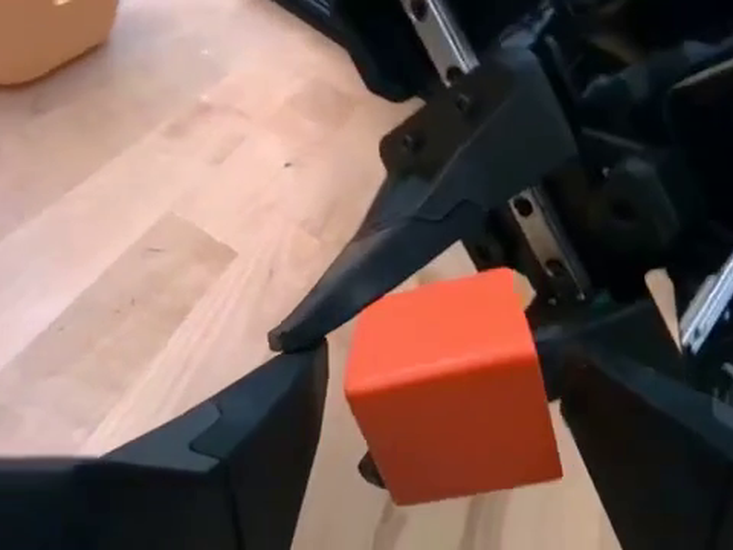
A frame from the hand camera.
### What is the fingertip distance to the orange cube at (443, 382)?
2.5 centimeters in a straight line.

